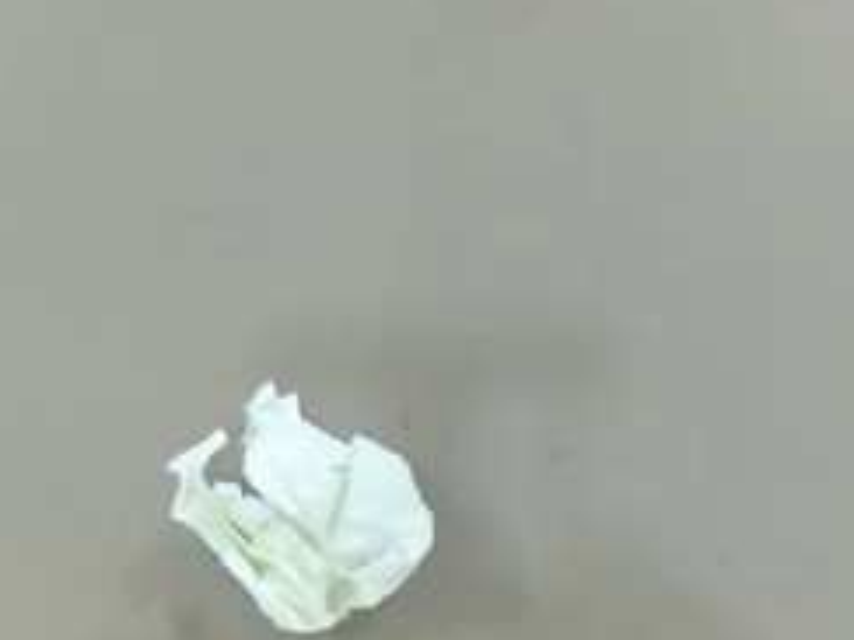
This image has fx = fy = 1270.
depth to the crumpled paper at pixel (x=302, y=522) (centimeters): 28.2
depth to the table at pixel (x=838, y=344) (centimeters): 29.8
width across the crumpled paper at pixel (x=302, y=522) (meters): 0.049
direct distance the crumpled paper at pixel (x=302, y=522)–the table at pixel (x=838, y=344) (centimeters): 13.8
